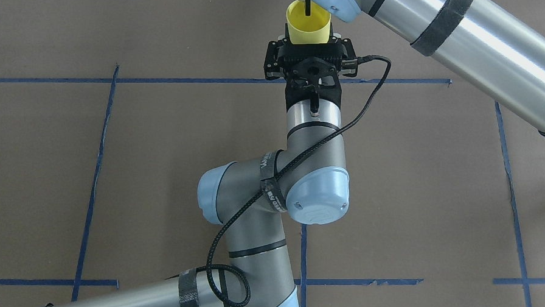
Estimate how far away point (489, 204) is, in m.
0.81
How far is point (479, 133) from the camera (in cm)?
85.9
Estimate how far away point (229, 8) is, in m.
0.97
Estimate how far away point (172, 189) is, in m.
0.82
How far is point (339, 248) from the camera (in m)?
0.78
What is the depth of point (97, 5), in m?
0.96
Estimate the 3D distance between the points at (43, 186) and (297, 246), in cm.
50.3
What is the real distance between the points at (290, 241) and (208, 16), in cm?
52.4
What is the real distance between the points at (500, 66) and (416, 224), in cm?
45.9
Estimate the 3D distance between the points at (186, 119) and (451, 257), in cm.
57.6
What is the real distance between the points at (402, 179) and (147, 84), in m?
0.56
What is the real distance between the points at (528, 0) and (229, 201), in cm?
83.6
